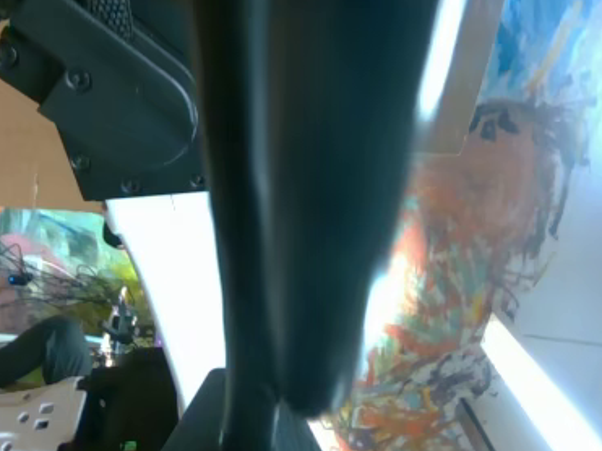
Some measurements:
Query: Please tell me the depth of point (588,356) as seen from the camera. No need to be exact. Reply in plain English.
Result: The z-distance from the camera to point (588,356) is 260 cm.
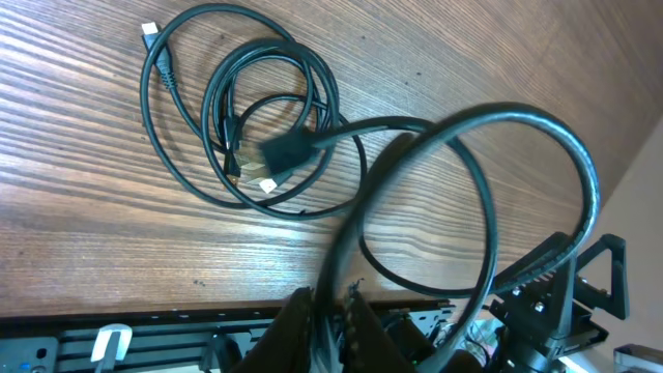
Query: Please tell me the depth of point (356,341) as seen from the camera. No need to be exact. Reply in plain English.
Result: The z-distance from the camera to point (356,341) is 6 cm.
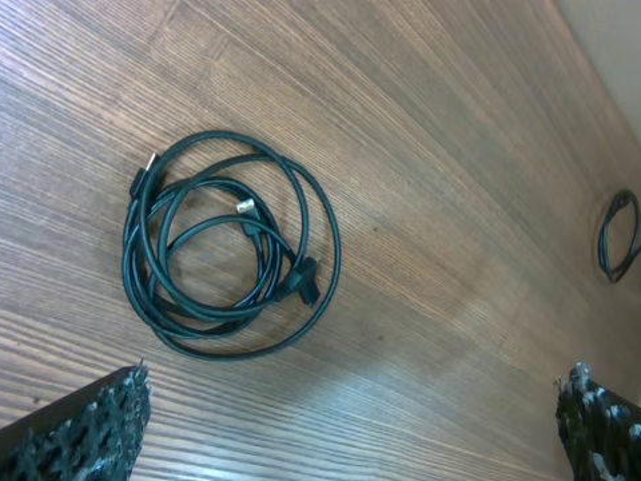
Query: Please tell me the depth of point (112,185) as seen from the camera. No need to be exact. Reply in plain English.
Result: The z-distance from the camera to point (112,185) is 29 cm.
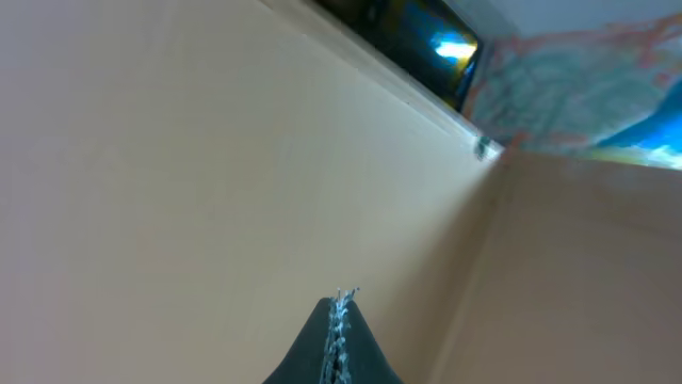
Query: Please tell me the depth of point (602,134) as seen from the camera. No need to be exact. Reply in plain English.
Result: The z-distance from the camera to point (602,134) is 200 cm.
